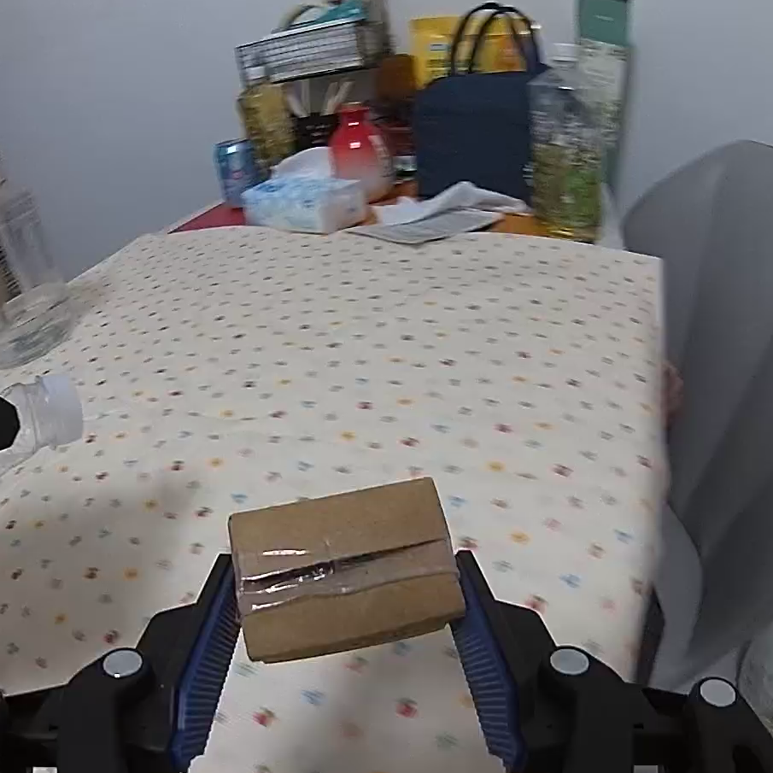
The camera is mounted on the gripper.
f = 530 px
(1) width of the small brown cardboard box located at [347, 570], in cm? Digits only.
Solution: 4.5
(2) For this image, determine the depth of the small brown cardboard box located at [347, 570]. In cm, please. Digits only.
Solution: 10.3
